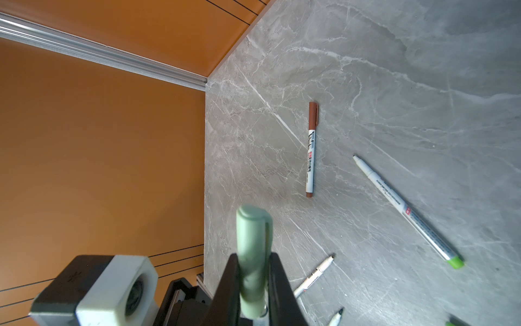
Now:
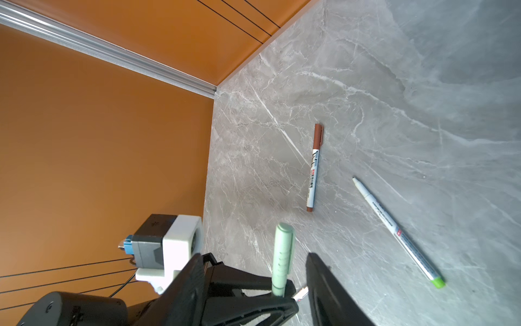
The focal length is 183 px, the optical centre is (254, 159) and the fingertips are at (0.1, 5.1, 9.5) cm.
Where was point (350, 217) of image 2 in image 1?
[353, 199]
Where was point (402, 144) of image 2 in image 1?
[407, 112]
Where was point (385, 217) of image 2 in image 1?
[392, 195]
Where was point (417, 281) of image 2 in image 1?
[431, 262]
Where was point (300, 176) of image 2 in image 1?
[298, 161]
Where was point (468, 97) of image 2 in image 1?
[482, 47]
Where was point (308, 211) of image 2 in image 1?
[308, 197]
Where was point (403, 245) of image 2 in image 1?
[413, 225]
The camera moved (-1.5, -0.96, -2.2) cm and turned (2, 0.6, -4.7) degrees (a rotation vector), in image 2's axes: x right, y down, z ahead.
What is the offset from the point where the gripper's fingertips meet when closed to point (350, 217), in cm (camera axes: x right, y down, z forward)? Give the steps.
Same point in image 1: (353, 199)
Lens distortion: small
With the camera's turn undone = (353, 199) rotated by (-2, -0.6, 4.7) degrees = (348, 213)
Shift in y = 213 − 217 = -4 px, too small to triangulate
Estimated depth ≈ 26.1 cm
Right of the camera ≈ 13.7 cm
Down from the camera ≈ 7.8 cm
From the fingertips = (right, down, depth) − fingertips = (13.7, 7.8, 26.1) − (0.1, 5.1, 9.5) = (13.6, 2.7, 16.6) cm
Would the fingertips close on that exact spot? no
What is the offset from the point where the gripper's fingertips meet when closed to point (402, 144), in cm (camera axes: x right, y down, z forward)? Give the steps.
Same point in image 1: (407, 112)
Lens distortion: small, but non-square pixels can throw off triangulation
Estimated depth ≈ 22.3 cm
Right of the camera ≈ 18.2 cm
Down from the camera ≈ -1.7 cm
From the fingertips = (right, down, depth) − fingertips = (18.2, -1.7, 22.3) − (0.1, 5.1, 9.5) = (18.1, -6.8, 12.8) cm
Would the fingertips close on that exact spot? no
